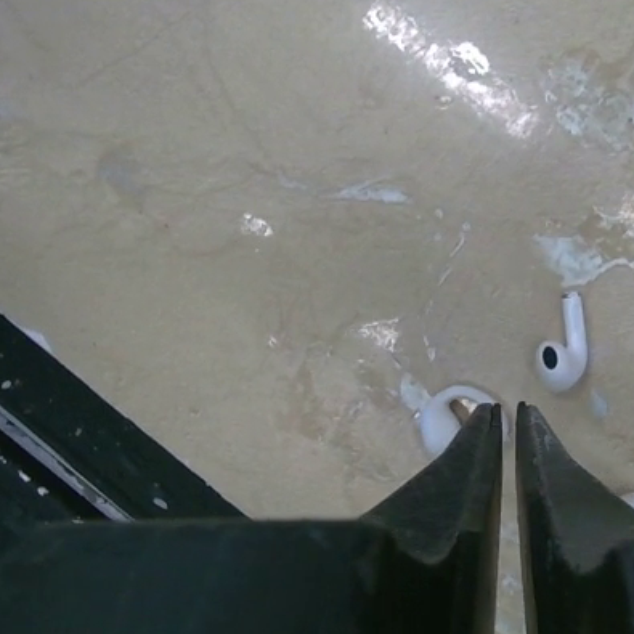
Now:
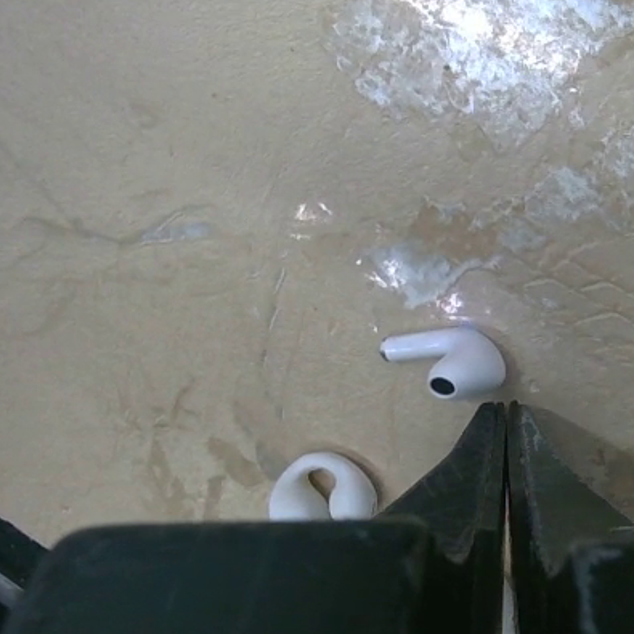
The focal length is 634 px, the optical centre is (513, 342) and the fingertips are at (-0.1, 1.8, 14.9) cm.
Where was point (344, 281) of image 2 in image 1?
[513, 257]
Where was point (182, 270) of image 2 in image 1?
[370, 225]
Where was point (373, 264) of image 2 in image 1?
[540, 248]
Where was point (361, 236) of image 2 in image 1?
[536, 226]
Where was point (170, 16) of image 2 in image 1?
[413, 32]
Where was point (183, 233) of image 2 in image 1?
[380, 196]
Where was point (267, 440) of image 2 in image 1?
[413, 374]
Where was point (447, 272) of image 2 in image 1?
[599, 265]
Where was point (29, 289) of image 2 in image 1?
[215, 216]
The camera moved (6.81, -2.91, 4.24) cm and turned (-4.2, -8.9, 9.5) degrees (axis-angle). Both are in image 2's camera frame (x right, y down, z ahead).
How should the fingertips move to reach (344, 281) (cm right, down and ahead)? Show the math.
Match in image 1: (513, 257)
Lens distortion: small
Corrected for the turn = (513, 257) rotated by (4.2, 8.9, -9.5) degrees = (594, 201)
Disparity in x = 594 - 344 = 250 px
Pixels from centre = 594 - 513 = 81 px
Depth = (focal length * move right - pixels from centre * move ahead) / disparity = (634 * 6.81 - 81 * 4.24) / 250 = (4317.54 - 343.44) / 250 = 3974.1 / 250 = 15.9 cm
Right of the camera = (x - centre x) * depth / focal length = (344 - 513) * 15.9 / 634 = -4.2 cm
Down from the camera = (y - centre y) * depth / focal length = (281 - 342) * 15.9 / 634 = -1.5 cm
From the fingertips = (right, down, depth) - fingertips = (-4.2, -1.5, 15.9) - (-0.1, 1.8, 14.9) = (-4.1, -3.3, 1.0) cm
Would the fingertips close on that exact spot? no
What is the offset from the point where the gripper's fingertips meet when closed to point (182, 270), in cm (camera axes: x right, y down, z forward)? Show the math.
Match in image 1: (370, 225)
Lens distortion: small
Corrected for the turn = (370, 225) rotated by (4.2, 8.9, -9.5) degrees = (448, 197)
Disparity in x = 448 - 182 = 266 px
Pixels from centre = 448 - 513 = -65 px
Depth = (focal length * move right - pixels from centre * move ahead) / disparity = (634 * 6.81 - (-65) * 4.24) / 266 = (4317.54 - (-275.6)) / 266 = 4593.14 / 266 = 17.3 cm
Right of the camera = (x - centre x) * depth / focal length = (182 - 513) * 17.3 / 634 = -9.0 cm
Down from the camera = (y - centre y) * depth / focal length = (270 - 342) * 17.3 / 634 = -2.0 cm
From the fingertips = (right, down, depth) - fingertips = (-9.0, -2.0, 17.3) - (-0.1, 1.8, 14.9) = (-8.9, -3.8, 2.4) cm
Would the fingertips close on that exact spot? no
